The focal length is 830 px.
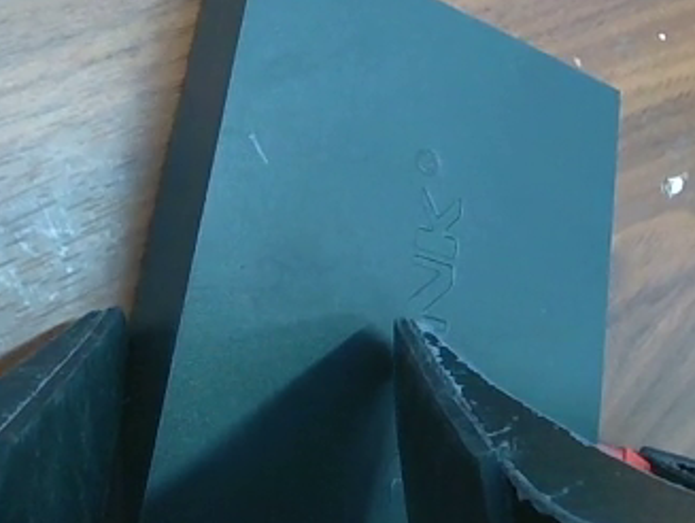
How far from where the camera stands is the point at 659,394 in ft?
0.77

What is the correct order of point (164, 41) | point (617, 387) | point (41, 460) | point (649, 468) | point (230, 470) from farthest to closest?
point (617, 387) > point (649, 468) > point (164, 41) > point (230, 470) > point (41, 460)

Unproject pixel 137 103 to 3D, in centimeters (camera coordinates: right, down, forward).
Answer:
(-4.1, -3.1, 15.9)

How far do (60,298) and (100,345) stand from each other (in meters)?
0.03

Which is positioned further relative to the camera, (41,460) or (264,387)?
(264,387)

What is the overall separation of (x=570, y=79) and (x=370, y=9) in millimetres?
52

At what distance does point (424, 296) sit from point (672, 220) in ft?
0.40

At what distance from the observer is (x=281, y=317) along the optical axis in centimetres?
14.1

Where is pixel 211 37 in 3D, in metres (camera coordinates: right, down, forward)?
(-0.026, -0.043, 0.156)

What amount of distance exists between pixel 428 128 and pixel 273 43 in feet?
0.12

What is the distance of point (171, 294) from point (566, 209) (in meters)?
0.09

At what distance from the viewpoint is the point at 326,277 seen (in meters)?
0.15

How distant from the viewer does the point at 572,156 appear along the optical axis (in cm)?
18.1

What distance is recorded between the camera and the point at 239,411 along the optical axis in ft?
0.44

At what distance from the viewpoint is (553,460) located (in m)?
0.09

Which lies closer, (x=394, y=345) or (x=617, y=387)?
(x=394, y=345)

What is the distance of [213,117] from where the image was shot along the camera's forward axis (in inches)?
5.63

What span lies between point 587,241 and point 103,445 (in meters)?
0.11

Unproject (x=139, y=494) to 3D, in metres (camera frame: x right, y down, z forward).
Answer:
(-0.032, 0.035, 0.127)

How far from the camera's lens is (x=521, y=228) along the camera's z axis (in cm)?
17.0

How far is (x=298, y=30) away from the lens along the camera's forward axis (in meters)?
0.15

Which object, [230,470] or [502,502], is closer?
[502,502]

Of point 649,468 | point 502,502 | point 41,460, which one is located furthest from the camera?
point 649,468
